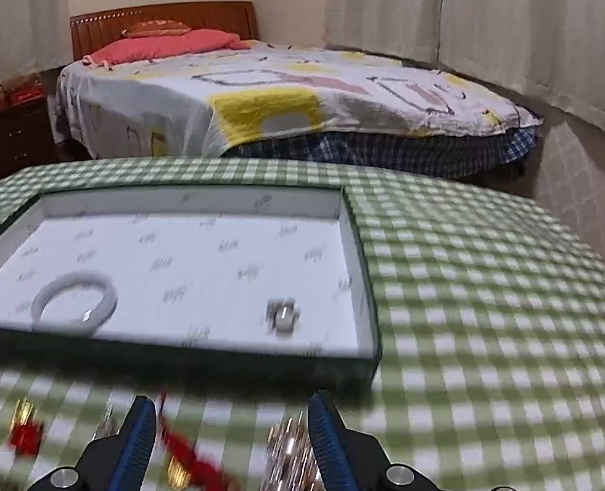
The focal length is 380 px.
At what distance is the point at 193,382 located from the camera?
202mm

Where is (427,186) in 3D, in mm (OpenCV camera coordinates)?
(185, -90, 538)

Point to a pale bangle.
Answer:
(74, 304)

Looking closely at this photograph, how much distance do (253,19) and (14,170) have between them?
2071 millimetres

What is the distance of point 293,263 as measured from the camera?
1.014 feet

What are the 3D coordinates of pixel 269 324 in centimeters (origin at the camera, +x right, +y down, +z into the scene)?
(-2.1, 5.2, 24.7)

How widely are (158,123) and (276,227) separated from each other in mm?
527

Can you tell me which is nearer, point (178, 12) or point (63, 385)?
point (63, 385)

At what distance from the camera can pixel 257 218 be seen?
14.57 inches

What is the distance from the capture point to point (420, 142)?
36.17 inches

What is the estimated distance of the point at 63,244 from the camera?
318 millimetres

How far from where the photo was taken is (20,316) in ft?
0.752

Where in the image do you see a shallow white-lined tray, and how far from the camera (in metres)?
(354, 243), 0.293 metres

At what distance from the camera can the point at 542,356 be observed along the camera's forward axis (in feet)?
0.795

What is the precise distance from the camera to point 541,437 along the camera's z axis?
18.2 cm

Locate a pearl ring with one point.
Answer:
(282, 317)

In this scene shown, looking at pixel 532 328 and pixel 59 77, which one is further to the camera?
pixel 59 77

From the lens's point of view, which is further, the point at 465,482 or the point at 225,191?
the point at 225,191

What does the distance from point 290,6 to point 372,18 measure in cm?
86.0

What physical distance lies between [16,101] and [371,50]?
6.552ft
